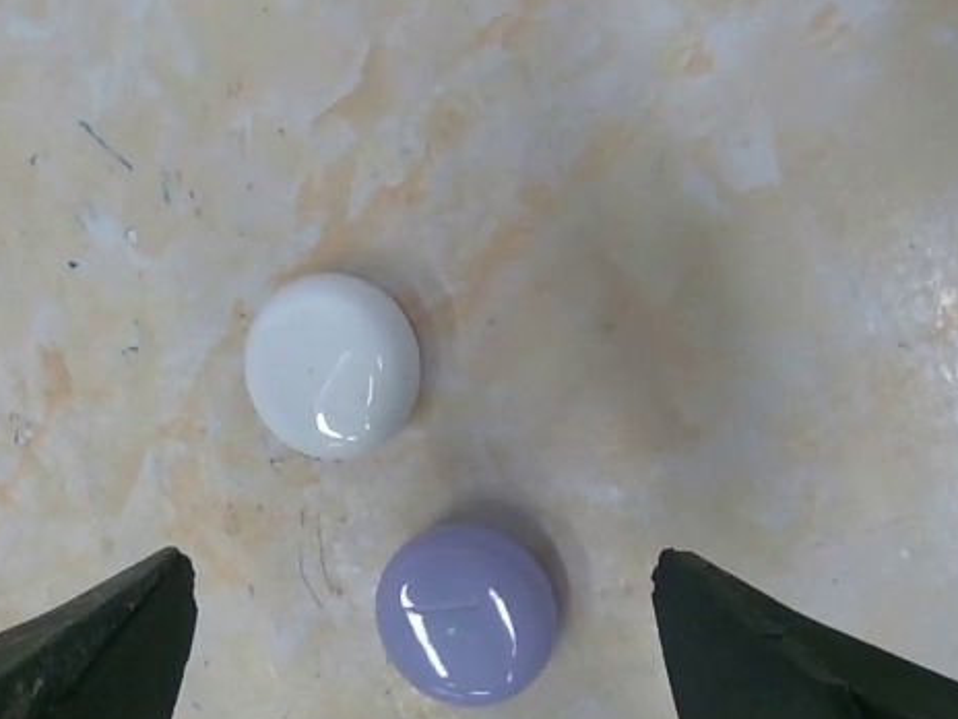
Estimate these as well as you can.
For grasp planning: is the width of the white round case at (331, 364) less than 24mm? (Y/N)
N

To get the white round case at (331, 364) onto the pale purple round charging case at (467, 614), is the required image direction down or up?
down

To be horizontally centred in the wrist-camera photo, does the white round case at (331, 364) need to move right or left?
right

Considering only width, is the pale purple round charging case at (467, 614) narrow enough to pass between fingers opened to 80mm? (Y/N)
Y

